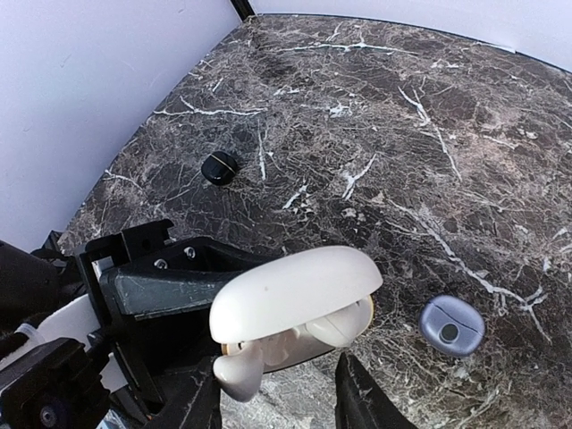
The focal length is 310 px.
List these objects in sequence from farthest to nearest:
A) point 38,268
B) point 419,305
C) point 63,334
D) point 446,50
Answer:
point 446,50 > point 419,305 > point 38,268 > point 63,334

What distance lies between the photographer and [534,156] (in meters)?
0.267

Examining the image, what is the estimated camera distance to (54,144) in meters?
0.499

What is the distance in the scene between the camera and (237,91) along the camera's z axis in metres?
0.508

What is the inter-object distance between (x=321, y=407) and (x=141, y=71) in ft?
2.262

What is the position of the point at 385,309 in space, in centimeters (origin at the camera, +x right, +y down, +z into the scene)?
(10.3, 9.0, 27.0)

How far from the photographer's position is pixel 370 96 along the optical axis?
1.288 ft

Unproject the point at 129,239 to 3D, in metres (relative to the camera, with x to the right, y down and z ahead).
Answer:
(-0.074, 0.012, 0.140)

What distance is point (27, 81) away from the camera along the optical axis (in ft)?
1.333

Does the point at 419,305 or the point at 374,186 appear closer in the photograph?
the point at 419,305

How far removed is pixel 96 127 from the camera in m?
0.559

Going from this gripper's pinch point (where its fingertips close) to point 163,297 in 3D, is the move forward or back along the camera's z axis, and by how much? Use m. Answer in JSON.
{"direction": "forward", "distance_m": 0.019}

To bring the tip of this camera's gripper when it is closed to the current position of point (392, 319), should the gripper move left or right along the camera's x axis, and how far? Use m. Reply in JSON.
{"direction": "right", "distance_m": 0.108}

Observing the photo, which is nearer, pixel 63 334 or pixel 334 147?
pixel 63 334

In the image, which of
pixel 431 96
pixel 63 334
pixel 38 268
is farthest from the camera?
pixel 431 96

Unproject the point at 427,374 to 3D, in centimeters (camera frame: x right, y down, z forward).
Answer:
(13.5, 14.3, 22.8)

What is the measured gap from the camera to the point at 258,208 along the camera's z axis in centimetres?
37.6

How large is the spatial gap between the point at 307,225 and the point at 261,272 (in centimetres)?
26.1

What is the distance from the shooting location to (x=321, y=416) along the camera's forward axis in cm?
24.4

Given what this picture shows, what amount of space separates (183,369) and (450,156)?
0.336 m

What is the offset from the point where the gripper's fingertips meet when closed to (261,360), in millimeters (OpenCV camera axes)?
(-5, -7, -6)

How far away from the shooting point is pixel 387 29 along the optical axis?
0.450 m

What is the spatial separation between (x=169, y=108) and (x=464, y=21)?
58.1 centimetres

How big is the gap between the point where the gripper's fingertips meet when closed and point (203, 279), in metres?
0.044

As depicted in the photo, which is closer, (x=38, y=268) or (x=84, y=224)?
(x=38, y=268)

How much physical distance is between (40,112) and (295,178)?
515 millimetres

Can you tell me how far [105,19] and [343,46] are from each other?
475mm
